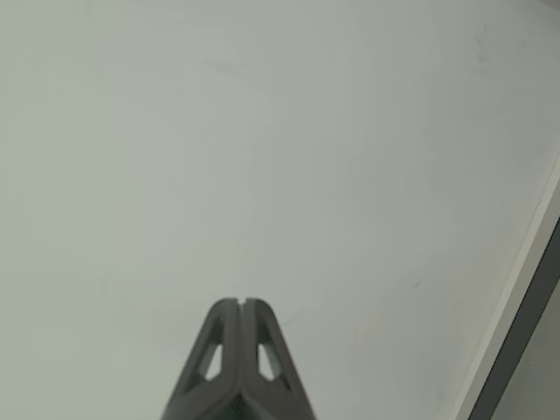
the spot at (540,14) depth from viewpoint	0.571 m
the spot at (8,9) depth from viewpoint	0.498 m
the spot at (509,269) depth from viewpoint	0.701 m
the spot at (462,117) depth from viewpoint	0.605 m
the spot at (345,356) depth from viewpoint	0.727 m
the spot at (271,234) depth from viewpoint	0.632 m
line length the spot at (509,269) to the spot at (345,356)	0.255 m
